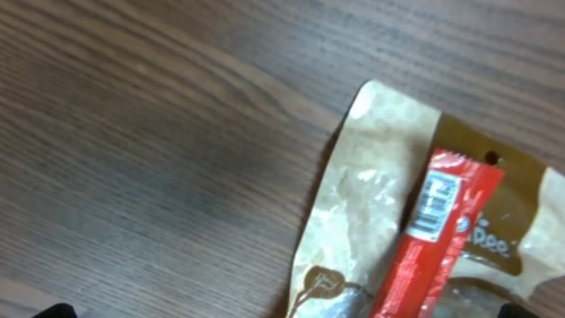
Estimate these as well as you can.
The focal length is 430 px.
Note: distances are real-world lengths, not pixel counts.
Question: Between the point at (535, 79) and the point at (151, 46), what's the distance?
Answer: ~19.4 centimeters

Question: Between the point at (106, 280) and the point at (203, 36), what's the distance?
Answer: ~14.3 centimeters

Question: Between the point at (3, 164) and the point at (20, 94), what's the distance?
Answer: ~3.8 centimeters

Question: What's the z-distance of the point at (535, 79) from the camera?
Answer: ~22.4 centimeters

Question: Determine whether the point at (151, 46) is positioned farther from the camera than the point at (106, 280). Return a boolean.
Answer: false

